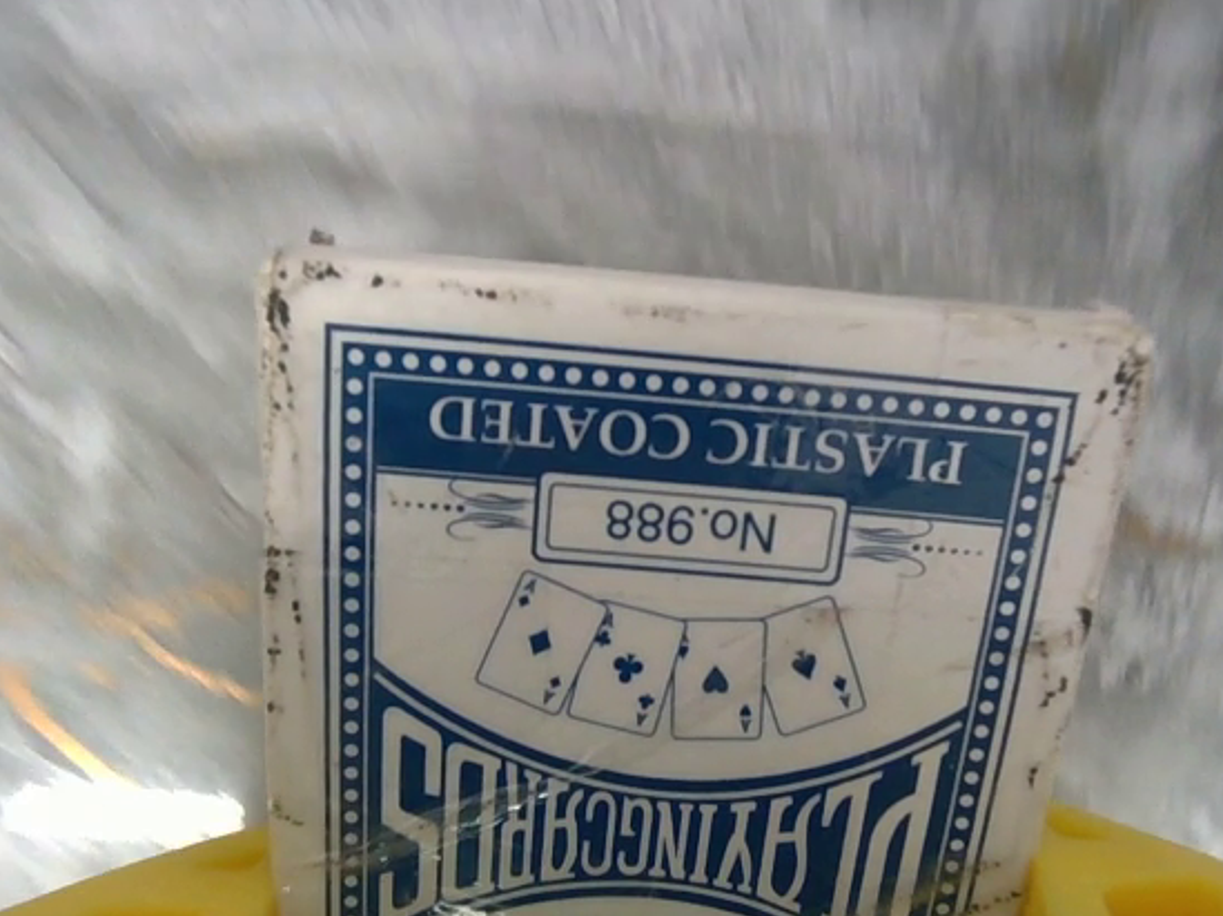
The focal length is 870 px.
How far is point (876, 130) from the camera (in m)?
0.089
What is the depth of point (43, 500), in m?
0.091
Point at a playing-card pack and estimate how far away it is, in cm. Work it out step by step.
Position in the image: (680, 591)
Edge pixels: (268, 649), (1081, 649)
Span in the image = 1081 - 268 = 813 px
Real span ≈ 6.2 cm
Distance from the camera = focal length · real span / span in the image = 870 · 6.2 / 813 = 6.6 cm
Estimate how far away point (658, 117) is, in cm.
8.8
